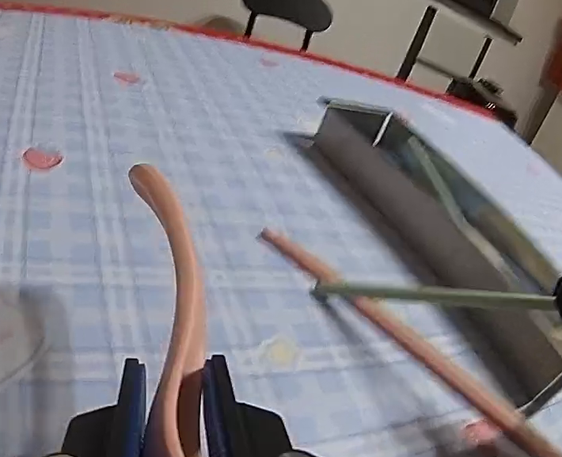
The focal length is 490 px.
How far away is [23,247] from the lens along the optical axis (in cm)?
20.4

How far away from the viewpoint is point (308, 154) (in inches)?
15.81

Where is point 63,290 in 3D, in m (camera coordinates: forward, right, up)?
(0.195, -0.093, -0.027)

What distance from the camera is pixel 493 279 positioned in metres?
0.285

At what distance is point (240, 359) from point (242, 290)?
0.044 metres

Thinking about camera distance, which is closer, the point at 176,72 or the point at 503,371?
the point at 503,371

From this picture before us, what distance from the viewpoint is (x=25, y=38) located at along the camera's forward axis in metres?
0.406

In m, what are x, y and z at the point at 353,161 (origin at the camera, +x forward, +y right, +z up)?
(0.382, 0.058, 0.052)

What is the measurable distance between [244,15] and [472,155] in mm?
980

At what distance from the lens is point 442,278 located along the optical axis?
0.324m

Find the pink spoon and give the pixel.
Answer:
(183,317)

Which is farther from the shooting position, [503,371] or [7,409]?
[503,371]

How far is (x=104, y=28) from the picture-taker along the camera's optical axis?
1.626 feet

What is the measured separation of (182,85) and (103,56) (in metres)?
0.083

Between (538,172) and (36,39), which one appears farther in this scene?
(538,172)

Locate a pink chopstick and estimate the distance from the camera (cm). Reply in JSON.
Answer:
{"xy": [408, 349], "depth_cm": 25.3}

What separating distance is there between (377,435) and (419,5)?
1.673 m

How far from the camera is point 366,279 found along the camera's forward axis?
11.47 inches

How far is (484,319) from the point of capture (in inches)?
11.66
